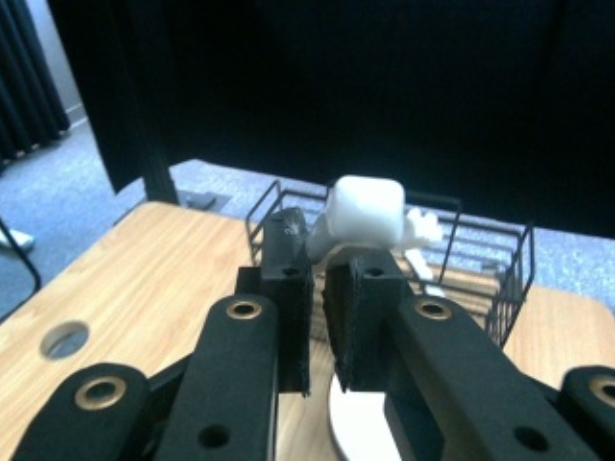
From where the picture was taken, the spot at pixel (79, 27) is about 115 centimeters away.
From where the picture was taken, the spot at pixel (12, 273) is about 137 centimeters away.
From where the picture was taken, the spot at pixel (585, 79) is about 100 centimeters away.
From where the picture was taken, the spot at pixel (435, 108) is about 115 centimeters away.
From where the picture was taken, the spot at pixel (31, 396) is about 37 centimeters away.
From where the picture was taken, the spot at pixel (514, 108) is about 108 centimeters away.
